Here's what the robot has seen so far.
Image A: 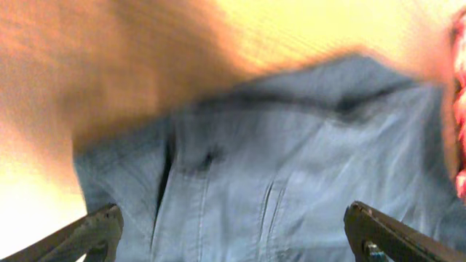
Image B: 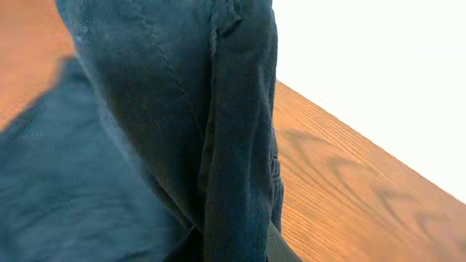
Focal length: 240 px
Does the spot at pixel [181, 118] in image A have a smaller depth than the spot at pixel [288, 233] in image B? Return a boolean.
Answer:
true
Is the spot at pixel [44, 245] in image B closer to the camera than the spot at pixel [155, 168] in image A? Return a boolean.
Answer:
false
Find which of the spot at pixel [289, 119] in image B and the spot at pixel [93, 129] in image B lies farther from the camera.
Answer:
the spot at pixel [289, 119] in image B
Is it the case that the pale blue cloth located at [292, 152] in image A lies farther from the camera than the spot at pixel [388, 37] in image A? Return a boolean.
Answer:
false
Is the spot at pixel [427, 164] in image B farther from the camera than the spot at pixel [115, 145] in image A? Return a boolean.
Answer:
true
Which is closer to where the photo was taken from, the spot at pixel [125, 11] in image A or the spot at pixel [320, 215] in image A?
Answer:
the spot at pixel [125, 11] in image A
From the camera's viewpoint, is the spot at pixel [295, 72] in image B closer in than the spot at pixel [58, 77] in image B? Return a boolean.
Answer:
false
